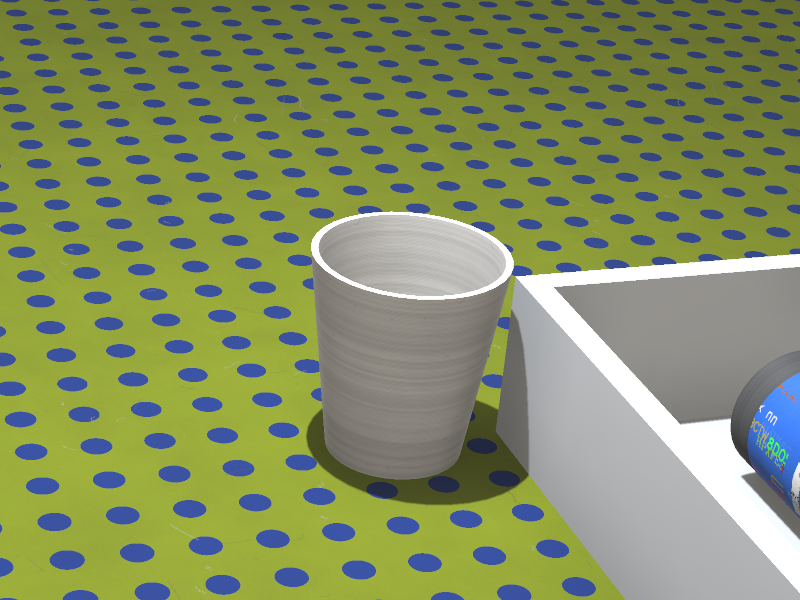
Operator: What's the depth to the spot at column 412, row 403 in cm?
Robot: It's roughly 84.8 centimetres from the lens.
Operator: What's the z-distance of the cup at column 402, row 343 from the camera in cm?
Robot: The camera is 83.1 centimetres from the cup at column 402, row 343.
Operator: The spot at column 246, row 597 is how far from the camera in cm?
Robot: The spot at column 246, row 597 sits about 78.4 centimetres away.
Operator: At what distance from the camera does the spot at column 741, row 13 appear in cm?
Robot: Close to 147.7 centimetres.
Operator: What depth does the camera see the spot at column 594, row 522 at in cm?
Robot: Its depth is about 82.6 centimetres.
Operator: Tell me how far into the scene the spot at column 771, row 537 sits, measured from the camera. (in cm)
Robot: Roughly 71.3 centimetres.
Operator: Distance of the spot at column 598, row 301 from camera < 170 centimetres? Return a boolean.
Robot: true
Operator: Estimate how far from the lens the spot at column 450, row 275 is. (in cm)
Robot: Looks like 89.3 centimetres.
